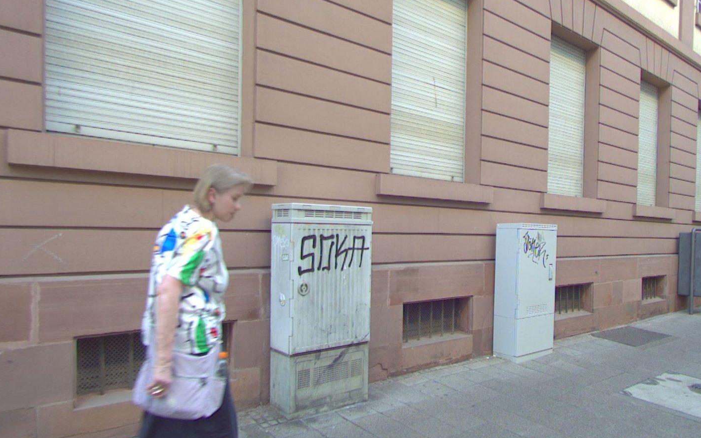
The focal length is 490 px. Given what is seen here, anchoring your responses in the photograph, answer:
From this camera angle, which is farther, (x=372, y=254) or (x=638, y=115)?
(x=638, y=115)

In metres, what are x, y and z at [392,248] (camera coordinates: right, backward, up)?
(0.40, -4.64, -0.27)

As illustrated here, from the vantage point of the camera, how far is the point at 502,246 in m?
5.43

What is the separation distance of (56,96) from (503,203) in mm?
4396

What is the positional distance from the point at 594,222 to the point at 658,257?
7.31 ft

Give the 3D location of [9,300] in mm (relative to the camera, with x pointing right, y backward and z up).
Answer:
(-1915, -2894, -444)

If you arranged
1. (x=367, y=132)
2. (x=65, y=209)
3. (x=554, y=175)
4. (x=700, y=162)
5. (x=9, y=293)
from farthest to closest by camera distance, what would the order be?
(x=700, y=162)
(x=554, y=175)
(x=367, y=132)
(x=65, y=209)
(x=9, y=293)

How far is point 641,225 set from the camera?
780 centimetres

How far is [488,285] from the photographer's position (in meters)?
5.45

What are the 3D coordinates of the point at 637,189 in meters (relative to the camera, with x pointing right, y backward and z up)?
(4.67, -7.76, 0.46)

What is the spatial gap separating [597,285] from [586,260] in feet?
1.71

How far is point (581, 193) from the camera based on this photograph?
716 centimetres

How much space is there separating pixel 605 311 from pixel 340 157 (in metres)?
5.05

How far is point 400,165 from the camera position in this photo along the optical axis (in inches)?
199

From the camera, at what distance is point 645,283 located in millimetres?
7936

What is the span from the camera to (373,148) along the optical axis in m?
4.52

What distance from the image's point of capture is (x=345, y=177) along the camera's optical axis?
4.37 metres

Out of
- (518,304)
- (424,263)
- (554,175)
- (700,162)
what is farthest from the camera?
(700,162)

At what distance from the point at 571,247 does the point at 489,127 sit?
2251 millimetres

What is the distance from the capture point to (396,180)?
4619mm

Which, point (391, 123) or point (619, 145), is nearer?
point (391, 123)

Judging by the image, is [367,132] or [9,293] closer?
[9,293]

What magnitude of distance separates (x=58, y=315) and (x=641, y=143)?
8220 mm
